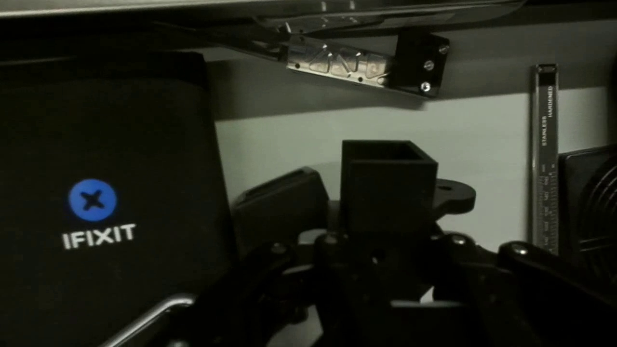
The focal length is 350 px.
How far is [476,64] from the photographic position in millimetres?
230

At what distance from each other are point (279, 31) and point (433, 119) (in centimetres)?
11.1

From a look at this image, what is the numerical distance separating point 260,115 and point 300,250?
4.46 inches

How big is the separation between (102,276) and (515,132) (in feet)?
0.858

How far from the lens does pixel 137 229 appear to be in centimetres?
18.1

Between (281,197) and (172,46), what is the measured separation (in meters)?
0.119

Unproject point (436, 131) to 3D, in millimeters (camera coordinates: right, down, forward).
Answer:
(82, -28, 230)

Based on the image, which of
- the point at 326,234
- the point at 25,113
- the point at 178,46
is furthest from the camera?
the point at 178,46

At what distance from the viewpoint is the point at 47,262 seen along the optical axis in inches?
6.90

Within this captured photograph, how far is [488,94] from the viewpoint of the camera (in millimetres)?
232

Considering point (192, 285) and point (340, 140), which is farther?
point (340, 140)

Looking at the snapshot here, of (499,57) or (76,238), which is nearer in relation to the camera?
(76,238)

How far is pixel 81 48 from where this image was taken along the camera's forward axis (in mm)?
208

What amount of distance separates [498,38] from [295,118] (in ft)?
0.467

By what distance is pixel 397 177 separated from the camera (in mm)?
133

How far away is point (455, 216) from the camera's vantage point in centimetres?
23.6

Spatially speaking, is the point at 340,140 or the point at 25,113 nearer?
the point at 25,113

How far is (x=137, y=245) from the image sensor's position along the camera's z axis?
0.595ft

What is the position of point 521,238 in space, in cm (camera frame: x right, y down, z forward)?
(14.4, 4.4, 24.2)

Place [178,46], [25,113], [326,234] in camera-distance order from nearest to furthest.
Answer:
[326,234], [25,113], [178,46]

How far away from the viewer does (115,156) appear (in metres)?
0.175

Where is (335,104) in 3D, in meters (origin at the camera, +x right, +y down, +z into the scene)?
(0.015, -0.044, 0.221)

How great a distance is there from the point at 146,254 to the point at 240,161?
0.241 ft
